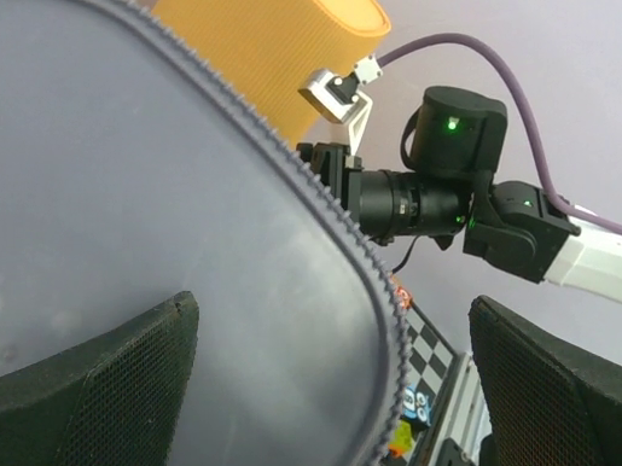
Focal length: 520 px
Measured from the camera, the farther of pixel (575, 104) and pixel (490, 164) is pixel (575, 104).
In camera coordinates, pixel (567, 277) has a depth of 41.2cm.
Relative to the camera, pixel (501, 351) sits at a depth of 11.7cm.
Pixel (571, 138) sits 71.1cm from the camera.
